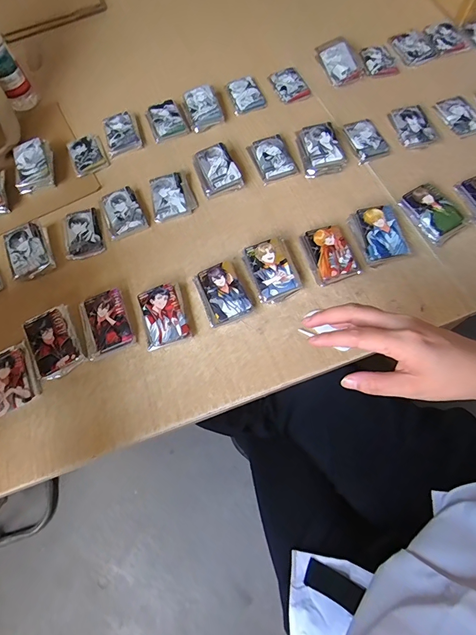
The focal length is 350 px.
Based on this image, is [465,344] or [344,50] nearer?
[465,344]

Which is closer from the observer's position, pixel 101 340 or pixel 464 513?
pixel 464 513

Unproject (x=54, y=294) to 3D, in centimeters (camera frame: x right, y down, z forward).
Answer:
(-28.8, -3.7, 53.5)

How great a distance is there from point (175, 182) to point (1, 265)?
0.32 metres

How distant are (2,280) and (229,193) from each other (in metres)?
0.40

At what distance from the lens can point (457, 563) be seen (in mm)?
375

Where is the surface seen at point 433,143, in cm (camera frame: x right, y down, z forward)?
(36.0, -32.2, 64.8)

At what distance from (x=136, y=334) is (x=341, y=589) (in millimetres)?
427

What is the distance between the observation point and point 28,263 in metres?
0.53

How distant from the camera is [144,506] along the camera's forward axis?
1036 mm

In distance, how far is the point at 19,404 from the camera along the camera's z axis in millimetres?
465

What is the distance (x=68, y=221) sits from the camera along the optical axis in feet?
1.87

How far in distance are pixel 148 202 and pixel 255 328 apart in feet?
0.95

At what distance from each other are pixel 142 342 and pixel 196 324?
0.268ft

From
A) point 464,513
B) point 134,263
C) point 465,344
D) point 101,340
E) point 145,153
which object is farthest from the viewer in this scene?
point 145,153

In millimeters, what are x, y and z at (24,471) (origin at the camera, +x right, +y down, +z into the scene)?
(-267, 191, 440)

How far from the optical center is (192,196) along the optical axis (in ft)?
1.95

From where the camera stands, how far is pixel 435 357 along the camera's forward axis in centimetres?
33.8

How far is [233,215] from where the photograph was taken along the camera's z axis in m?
0.59

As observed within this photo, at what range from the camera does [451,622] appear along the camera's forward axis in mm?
315

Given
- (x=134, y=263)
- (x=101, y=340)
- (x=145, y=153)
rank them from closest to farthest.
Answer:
1. (x=101, y=340)
2. (x=134, y=263)
3. (x=145, y=153)

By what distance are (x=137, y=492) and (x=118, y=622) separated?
289mm

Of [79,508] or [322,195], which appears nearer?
[322,195]
